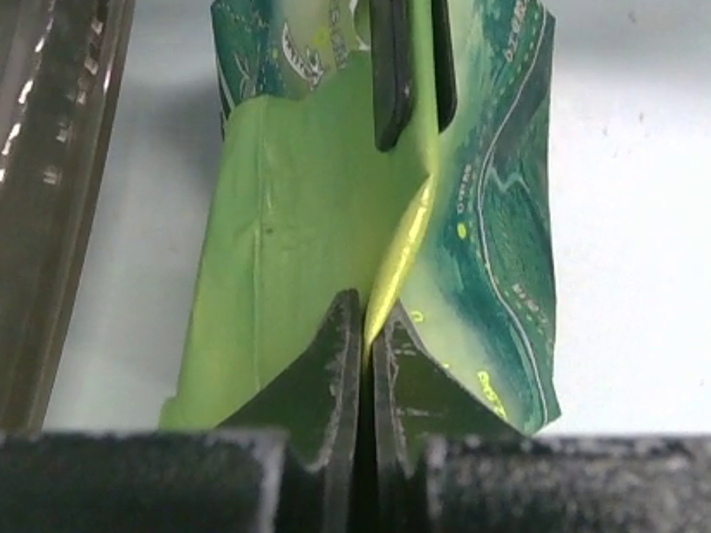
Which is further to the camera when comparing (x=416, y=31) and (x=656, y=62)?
(x=656, y=62)

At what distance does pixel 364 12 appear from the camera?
6.24 inches

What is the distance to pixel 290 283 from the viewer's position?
0.168 m

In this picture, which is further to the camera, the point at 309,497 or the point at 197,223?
the point at 197,223

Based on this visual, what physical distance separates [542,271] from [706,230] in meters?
0.170

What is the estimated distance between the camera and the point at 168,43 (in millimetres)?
329

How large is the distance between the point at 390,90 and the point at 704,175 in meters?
0.275

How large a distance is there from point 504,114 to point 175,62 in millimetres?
188

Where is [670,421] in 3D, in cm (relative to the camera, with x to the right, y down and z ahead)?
(15.7, 7.7, 33.6)

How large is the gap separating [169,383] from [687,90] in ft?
0.996

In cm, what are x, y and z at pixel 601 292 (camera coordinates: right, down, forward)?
(12.4, 1.3, 33.8)

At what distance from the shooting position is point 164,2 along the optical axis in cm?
33.0

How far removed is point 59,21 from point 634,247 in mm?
282

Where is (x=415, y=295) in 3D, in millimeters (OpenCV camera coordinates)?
(15, 7, 175)

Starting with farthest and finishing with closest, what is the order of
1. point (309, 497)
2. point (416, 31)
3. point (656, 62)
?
point (656, 62)
point (416, 31)
point (309, 497)

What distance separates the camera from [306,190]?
172 mm

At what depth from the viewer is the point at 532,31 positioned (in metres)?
0.213

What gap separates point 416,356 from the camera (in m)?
0.107

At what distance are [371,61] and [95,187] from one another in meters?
0.165

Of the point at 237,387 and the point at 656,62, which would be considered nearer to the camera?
the point at 237,387

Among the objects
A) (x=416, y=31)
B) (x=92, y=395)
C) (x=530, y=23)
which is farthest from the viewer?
(x=92, y=395)

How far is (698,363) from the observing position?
339mm

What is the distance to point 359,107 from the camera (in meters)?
0.158
